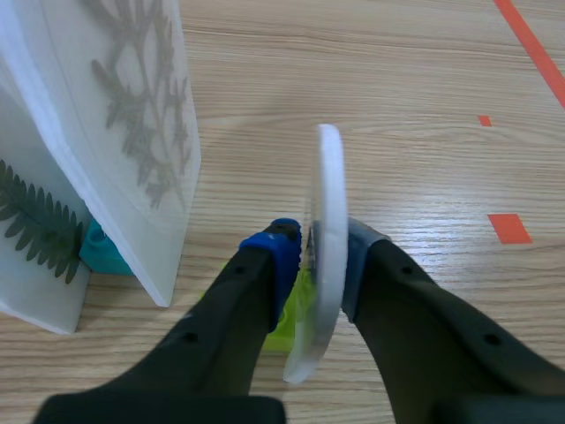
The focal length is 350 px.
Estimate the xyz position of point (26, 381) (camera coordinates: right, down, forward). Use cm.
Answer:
(-10.1, 6.4, 13.4)

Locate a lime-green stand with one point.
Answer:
[294, 312]

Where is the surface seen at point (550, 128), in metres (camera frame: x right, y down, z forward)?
(0.193, -0.066, 0.250)

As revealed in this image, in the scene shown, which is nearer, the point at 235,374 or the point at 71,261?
the point at 235,374

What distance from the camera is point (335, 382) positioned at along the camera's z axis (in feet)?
0.485

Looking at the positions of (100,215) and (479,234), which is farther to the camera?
(479,234)

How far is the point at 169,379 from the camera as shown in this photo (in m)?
0.069

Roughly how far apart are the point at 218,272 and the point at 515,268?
157 mm

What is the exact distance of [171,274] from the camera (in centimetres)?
15.5

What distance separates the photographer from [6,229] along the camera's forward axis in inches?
4.06

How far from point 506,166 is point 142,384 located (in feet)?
0.796

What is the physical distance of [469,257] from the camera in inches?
7.31

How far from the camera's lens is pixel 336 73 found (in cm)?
25.2

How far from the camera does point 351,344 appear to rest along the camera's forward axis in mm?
156

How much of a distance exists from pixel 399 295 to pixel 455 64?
0.825 ft

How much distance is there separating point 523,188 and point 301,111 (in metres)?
0.149

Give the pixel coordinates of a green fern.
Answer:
(35,221)

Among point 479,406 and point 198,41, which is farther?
point 198,41

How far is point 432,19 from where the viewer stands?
309 millimetres

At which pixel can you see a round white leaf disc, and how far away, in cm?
(328,204), 10.6 cm
